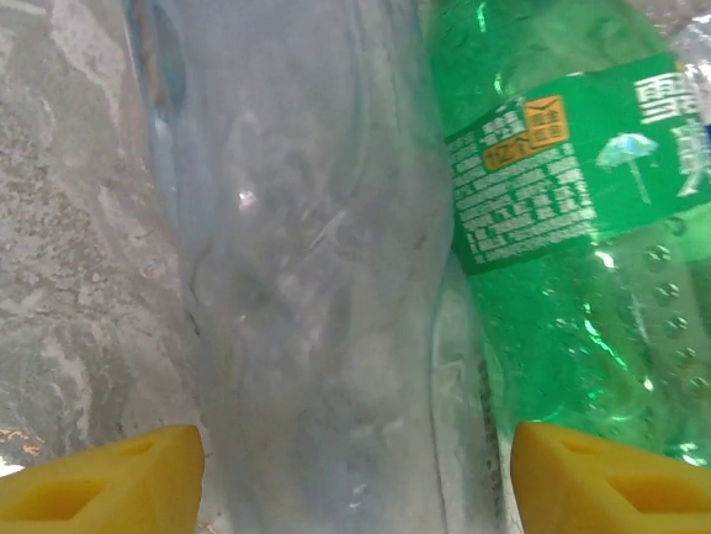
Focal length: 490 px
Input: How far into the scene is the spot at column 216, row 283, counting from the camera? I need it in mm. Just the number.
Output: 114
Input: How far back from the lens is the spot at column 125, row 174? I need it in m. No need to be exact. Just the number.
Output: 0.11
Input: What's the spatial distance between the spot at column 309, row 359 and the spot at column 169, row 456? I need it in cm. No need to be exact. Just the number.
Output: 4
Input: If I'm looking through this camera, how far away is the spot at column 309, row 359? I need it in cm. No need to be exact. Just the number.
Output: 11
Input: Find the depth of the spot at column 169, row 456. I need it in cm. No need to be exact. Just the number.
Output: 8
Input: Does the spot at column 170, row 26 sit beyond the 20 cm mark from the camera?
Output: nope
